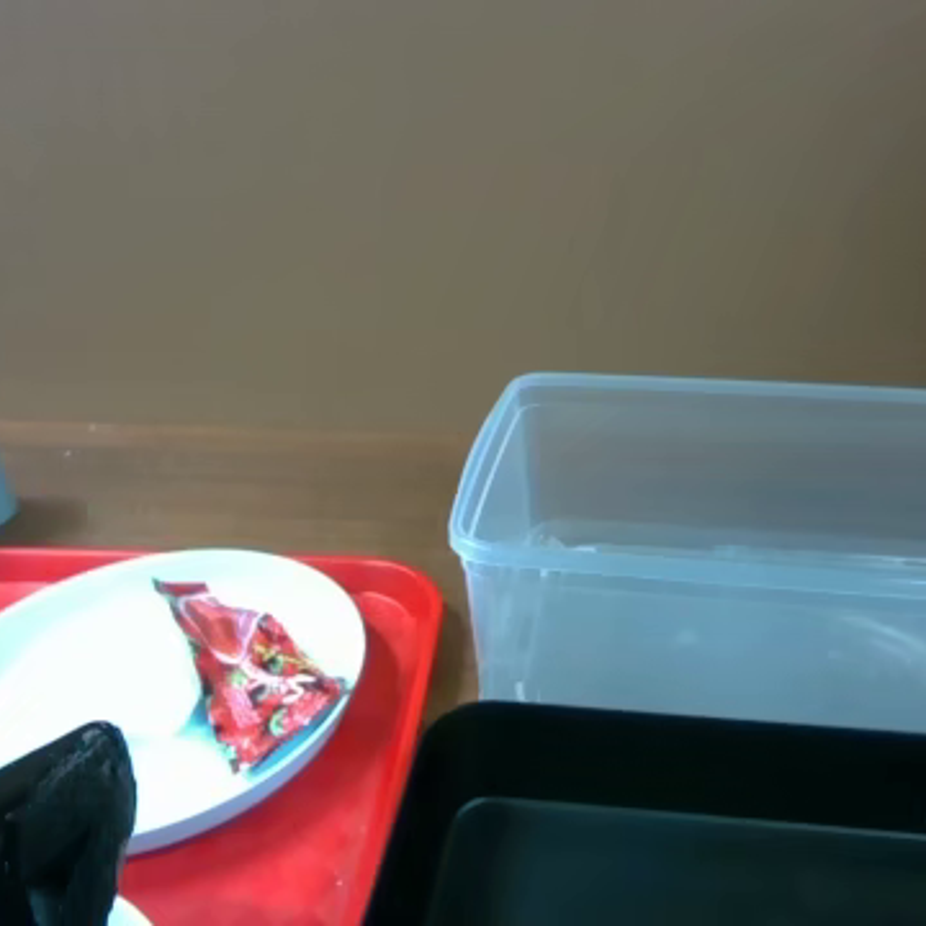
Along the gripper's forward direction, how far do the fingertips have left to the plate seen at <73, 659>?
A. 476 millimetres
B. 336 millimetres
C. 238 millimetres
C
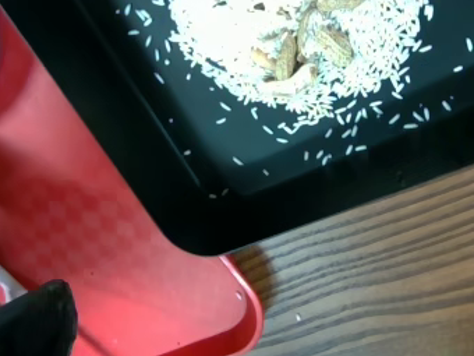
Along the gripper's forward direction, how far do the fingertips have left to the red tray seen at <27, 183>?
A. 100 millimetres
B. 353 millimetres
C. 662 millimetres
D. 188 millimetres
D
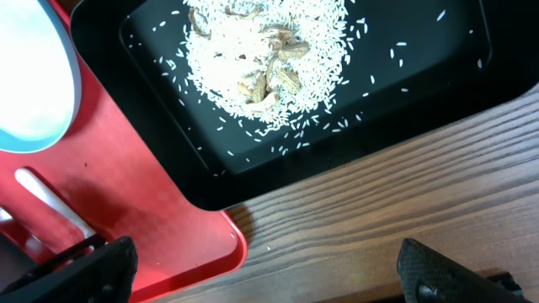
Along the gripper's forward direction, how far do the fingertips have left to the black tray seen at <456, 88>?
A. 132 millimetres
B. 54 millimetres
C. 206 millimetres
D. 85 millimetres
A
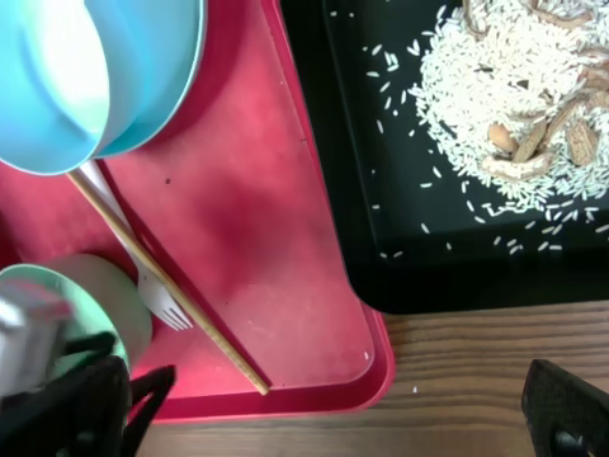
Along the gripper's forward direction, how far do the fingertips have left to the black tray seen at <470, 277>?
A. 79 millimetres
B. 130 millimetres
B
